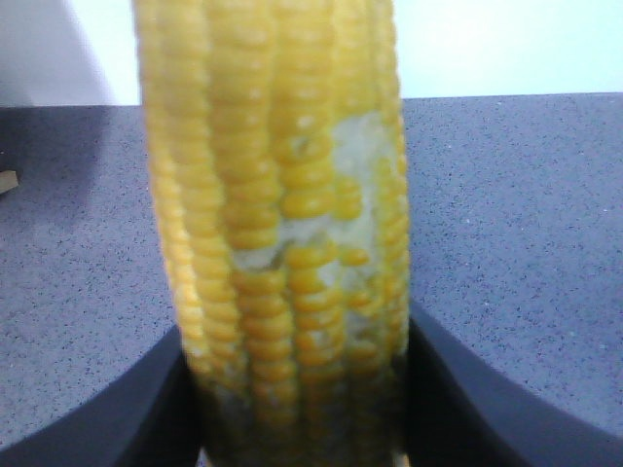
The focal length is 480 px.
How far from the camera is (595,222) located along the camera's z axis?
0.429 metres

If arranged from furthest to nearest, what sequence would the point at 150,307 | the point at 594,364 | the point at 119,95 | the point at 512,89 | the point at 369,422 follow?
the point at 119,95 → the point at 512,89 → the point at 150,307 → the point at 594,364 → the point at 369,422

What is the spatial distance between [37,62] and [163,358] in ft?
1.834

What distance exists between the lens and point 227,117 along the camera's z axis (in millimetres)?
73

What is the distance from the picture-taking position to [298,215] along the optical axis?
0.251ft

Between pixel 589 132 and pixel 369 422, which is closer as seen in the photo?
pixel 369 422

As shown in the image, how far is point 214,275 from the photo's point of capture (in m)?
0.081

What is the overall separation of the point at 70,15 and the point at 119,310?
296 mm

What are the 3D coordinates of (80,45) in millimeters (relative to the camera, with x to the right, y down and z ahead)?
(-230, -179, 517)

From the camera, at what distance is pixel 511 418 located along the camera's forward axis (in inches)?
2.65

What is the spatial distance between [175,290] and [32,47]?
54.5 cm

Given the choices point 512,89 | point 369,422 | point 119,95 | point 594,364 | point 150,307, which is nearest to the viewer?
point 369,422

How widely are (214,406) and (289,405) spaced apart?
0.016 m

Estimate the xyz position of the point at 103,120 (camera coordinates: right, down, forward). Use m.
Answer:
(-0.231, -0.112, 0.582)

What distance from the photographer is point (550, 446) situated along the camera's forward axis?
0.060m

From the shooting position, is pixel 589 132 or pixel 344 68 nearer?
pixel 344 68

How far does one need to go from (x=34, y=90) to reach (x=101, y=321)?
312mm

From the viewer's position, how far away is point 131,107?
1.930ft

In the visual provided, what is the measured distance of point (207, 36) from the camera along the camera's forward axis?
70 millimetres

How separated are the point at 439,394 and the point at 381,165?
40 mm

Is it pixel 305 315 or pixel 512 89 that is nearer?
pixel 305 315

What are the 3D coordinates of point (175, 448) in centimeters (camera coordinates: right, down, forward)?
(-1.5, 3.0, 6.2)

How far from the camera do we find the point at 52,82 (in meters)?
0.570
